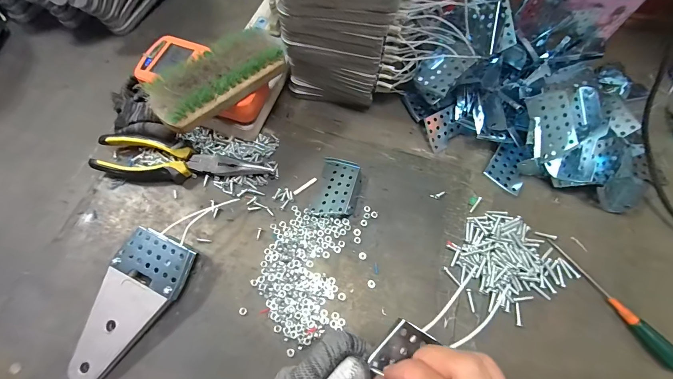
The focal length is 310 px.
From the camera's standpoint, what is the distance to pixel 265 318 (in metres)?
0.296

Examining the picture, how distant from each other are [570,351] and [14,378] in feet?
1.644

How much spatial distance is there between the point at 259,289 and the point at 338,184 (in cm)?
13.6

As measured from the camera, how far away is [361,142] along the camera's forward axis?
37.9 centimetres

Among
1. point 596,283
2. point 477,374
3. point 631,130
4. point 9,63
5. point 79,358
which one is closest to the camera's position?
point 477,374

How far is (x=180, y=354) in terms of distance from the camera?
0.945 feet

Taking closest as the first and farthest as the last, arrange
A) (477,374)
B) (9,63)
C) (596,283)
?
(477,374) → (596,283) → (9,63)

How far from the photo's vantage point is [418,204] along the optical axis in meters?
0.346

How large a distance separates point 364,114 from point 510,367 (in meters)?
0.316

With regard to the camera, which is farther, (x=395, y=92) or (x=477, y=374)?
(x=395, y=92)

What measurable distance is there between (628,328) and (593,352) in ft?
0.156

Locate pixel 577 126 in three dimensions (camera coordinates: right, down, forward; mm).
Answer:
(279, -73, 357)

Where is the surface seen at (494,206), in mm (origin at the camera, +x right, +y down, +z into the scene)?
(178, 20, 348)

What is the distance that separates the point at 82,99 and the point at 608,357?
0.654 m

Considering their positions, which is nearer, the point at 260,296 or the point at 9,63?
the point at 260,296

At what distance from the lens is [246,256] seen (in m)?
0.322

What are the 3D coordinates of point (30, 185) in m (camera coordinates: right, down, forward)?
(-0.336, -0.005, 0.339)

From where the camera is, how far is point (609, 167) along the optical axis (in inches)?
14.16

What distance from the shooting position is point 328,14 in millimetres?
288

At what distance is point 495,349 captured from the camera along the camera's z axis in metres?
0.295

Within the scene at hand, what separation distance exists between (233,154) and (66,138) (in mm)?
209

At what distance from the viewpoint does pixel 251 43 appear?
0.304 m

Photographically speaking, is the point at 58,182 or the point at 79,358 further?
the point at 58,182
